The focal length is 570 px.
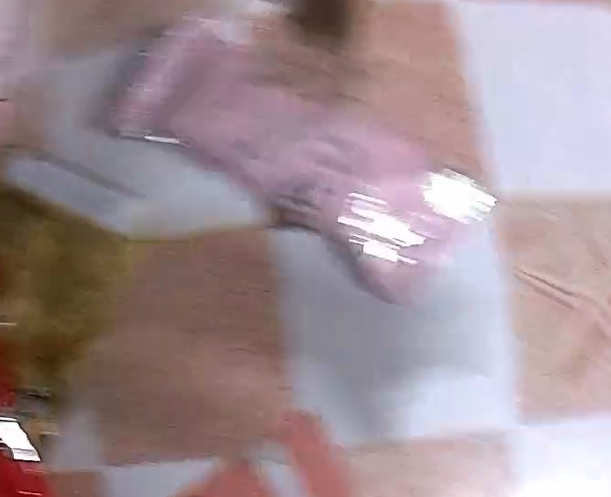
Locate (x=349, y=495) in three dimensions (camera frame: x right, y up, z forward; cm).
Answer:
(1.7, -8.6, 18.5)

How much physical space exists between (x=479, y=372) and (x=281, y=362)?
6.9 cm

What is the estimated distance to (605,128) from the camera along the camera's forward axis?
18.8 cm

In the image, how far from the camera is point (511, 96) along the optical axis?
0.192m

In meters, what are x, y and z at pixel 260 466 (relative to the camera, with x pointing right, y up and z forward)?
(-0.016, -0.077, 0.190)

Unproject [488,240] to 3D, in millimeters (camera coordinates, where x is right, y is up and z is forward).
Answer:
(63, 5, 189)

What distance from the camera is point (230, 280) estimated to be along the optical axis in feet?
0.642

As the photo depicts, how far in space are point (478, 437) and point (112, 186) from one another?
15.9 cm

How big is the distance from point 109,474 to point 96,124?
0.135m

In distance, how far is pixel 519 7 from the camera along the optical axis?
0.193 m

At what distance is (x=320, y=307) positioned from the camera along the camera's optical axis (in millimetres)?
192

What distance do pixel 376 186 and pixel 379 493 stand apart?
0.349ft

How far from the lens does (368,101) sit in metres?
0.195

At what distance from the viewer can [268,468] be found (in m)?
0.190

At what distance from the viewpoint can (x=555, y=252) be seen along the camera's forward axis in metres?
0.187

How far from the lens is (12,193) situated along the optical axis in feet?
0.672

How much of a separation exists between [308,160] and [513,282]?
3.19 inches

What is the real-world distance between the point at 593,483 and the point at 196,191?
0.180m
